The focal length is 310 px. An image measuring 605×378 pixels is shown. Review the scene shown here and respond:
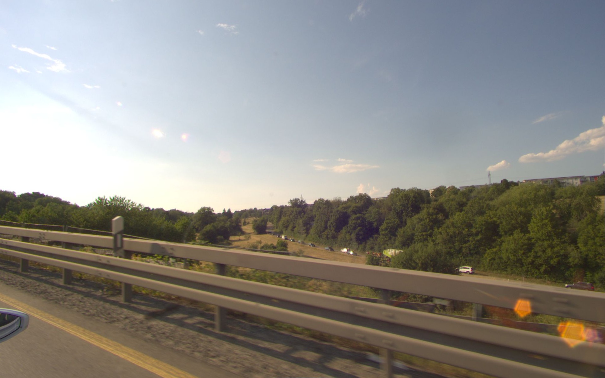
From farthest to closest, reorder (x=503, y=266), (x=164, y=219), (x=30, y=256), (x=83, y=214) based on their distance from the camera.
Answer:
(x=503, y=266) → (x=164, y=219) → (x=83, y=214) → (x=30, y=256)

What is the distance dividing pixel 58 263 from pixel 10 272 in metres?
2.47

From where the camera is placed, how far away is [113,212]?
5328cm

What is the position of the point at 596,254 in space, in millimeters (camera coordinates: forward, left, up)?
(64299, -61011, -12031)

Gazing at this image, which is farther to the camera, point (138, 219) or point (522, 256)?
point (522, 256)

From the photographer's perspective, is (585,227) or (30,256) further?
(585,227)

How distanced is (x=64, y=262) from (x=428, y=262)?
138ft

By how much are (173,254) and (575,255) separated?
80.8m

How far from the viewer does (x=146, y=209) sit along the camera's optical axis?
59.4 metres

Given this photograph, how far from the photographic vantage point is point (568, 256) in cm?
6838

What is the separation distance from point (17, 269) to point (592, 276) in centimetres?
8838

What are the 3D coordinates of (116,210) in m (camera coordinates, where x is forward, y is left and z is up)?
(53.49, 32.29, -2.70)

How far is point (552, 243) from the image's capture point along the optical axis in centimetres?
7130

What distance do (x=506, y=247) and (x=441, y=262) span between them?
1886 inches

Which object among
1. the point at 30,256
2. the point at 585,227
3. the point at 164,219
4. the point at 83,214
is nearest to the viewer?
the point at 30,256

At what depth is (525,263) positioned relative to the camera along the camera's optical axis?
71.2m

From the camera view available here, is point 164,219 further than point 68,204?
Yes

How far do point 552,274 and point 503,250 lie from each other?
1045cm

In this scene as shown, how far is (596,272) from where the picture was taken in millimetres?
65334

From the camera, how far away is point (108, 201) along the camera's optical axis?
181 feet

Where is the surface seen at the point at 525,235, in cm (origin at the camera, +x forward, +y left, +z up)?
(7876, -5667, -992)

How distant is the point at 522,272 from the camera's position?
241ft

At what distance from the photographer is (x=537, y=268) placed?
2812 inches
